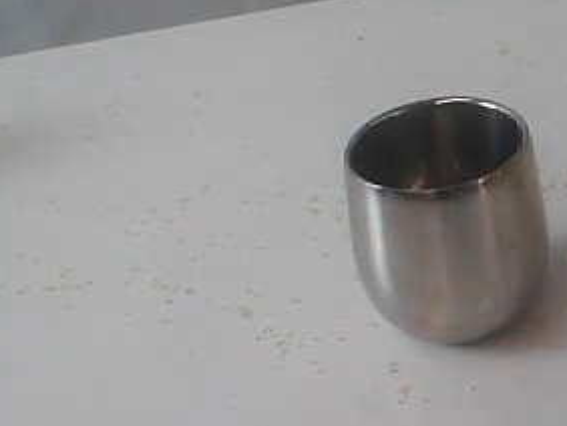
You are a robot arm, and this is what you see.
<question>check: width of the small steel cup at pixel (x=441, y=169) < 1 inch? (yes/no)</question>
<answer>no</answer>
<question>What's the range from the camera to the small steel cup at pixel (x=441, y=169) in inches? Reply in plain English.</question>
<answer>About 15.4 inches from the camera.</answer>
